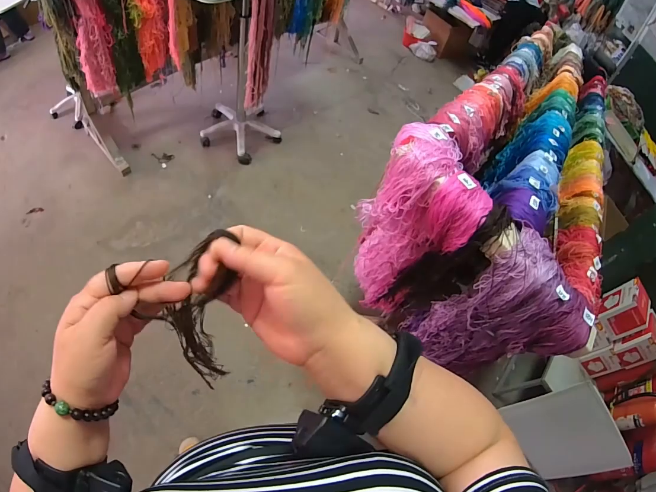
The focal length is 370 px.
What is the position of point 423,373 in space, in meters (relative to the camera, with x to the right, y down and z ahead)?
(0.083, 0.102, 0.283)

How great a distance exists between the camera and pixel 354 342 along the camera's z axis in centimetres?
26.5

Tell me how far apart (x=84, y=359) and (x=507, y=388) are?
188.5cm

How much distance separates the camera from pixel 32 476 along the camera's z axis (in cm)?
17.5

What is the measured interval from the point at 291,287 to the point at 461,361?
633 millimetres

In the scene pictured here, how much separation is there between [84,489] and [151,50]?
1.58 meters

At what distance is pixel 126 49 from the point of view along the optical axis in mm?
1159

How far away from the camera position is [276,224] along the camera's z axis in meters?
1.68

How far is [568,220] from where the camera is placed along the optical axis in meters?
0.82

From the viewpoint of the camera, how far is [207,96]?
1.90 m

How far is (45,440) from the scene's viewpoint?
0.19m

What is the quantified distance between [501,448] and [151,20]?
1.63 m

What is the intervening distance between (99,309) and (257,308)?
13.0 centimetres

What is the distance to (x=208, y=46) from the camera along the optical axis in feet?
5.05

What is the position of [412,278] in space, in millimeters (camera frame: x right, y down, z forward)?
(190, 69, 796)

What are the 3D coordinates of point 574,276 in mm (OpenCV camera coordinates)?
(516, 43, 623)

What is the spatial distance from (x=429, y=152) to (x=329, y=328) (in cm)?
38.3

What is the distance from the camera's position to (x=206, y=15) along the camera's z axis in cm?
135.4
